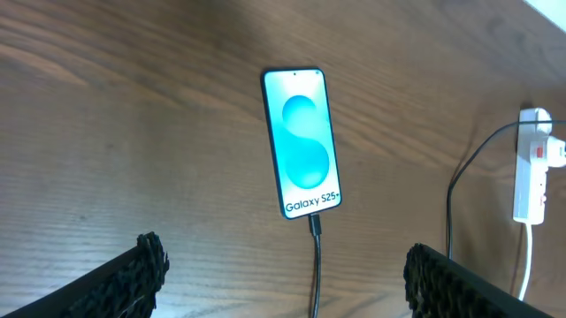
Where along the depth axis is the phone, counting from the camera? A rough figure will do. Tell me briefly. The phone sits about 31 centimetres away.
